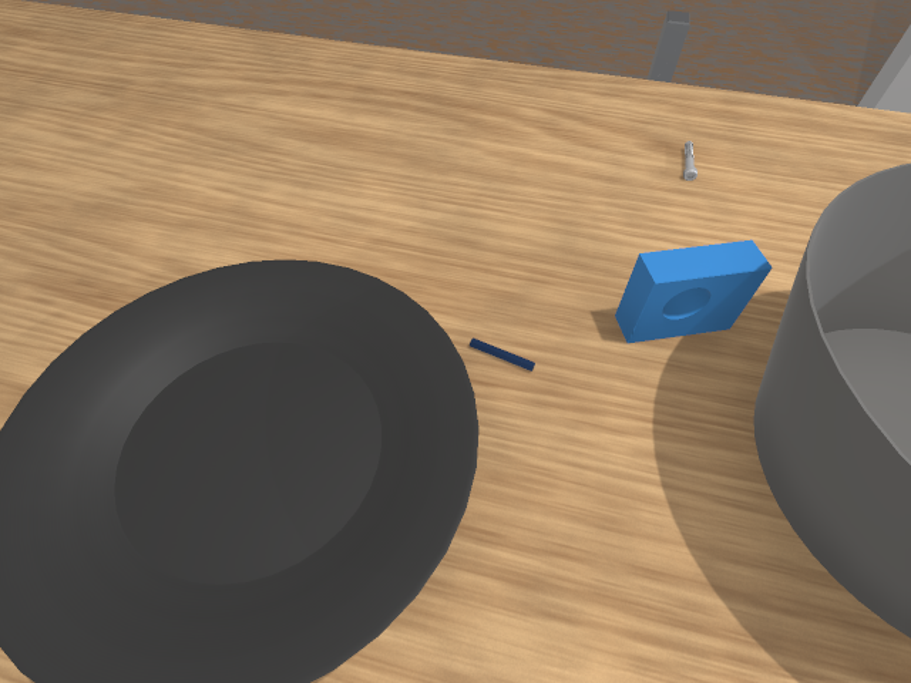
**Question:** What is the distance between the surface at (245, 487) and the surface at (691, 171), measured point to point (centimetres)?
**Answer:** approx. 36cm

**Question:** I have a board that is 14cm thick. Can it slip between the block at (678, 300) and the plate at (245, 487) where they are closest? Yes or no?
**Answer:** no

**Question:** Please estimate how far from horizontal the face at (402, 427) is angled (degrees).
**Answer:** approx. 20°

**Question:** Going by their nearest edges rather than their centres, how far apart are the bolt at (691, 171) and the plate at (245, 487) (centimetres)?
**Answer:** approx. 23cm

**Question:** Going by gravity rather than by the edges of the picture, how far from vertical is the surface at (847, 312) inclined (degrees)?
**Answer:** approx. 15°

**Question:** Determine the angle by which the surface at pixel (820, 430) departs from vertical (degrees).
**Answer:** approx. 14°

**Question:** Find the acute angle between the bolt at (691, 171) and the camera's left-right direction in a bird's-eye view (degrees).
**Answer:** approx. 77°

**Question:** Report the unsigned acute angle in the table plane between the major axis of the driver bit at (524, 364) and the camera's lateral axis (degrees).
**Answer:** approx. 27°

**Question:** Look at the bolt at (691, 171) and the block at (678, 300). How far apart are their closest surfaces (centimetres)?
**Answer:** approx. 12cm

